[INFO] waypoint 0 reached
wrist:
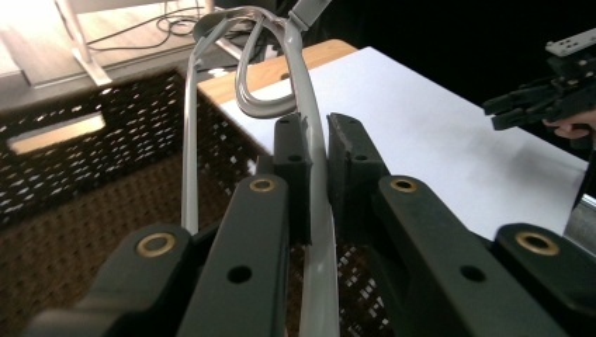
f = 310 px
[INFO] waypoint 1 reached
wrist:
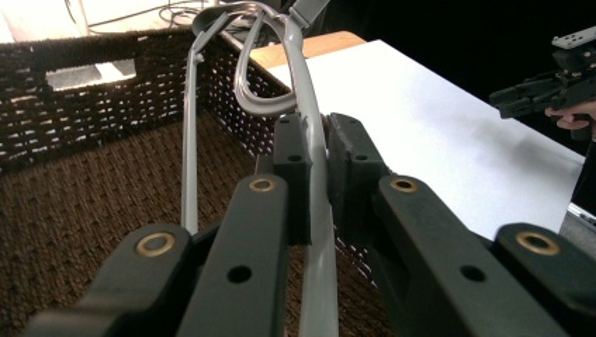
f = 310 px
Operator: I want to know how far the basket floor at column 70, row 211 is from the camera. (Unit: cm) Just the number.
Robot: 27.8
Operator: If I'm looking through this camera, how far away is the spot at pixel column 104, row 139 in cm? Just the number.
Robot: 34.6
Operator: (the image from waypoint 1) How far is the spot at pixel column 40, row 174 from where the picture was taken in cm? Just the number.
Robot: 29.7
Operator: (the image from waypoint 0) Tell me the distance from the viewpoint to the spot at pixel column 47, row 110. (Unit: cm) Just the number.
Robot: 28.6
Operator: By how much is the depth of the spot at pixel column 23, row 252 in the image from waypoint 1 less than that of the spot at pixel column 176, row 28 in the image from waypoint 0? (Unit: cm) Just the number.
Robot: 183.4
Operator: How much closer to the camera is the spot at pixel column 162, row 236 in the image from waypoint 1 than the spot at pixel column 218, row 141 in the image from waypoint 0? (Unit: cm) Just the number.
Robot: 27.9
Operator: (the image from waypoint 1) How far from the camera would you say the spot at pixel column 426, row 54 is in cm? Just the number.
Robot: 106.5
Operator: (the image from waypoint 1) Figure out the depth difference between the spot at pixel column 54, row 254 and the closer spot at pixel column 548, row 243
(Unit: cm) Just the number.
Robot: 18.7
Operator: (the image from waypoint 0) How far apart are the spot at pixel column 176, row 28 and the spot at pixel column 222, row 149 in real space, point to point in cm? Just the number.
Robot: 211.2
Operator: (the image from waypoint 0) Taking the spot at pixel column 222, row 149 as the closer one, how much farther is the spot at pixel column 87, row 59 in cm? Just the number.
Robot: 122.3
